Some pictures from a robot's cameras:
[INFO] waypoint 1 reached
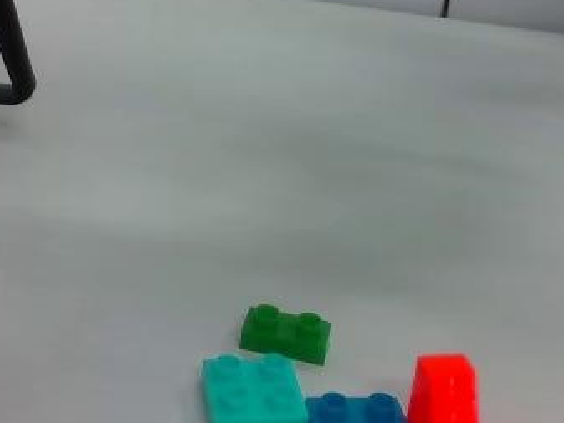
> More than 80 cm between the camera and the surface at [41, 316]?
No.
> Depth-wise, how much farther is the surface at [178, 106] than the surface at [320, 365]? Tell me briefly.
Estimated 21.2 cm.
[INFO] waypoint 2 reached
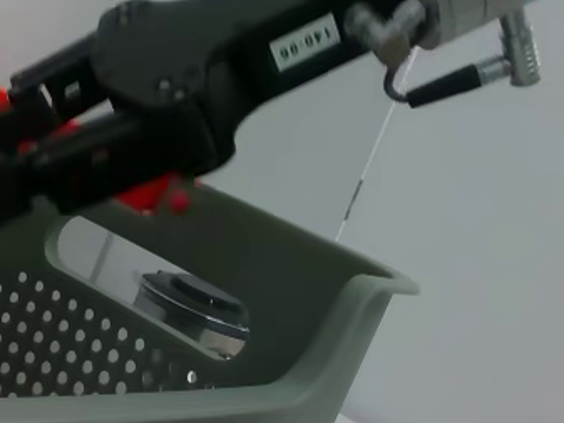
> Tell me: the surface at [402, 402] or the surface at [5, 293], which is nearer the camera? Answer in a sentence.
The surface at [5, 293] is closest.
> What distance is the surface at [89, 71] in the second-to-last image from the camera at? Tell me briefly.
Somewhere near 62.4 cm.
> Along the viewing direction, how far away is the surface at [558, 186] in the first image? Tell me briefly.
Maybe 53.8 cm.
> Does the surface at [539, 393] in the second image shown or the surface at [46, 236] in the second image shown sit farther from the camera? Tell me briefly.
The surface at [539, 393] in the second image shown.
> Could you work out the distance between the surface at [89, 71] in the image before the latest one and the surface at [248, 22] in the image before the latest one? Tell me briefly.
About 16.6 cm.
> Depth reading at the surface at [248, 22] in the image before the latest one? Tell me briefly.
Estimated at 74.9 cm.
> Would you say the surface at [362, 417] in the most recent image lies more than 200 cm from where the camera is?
No.
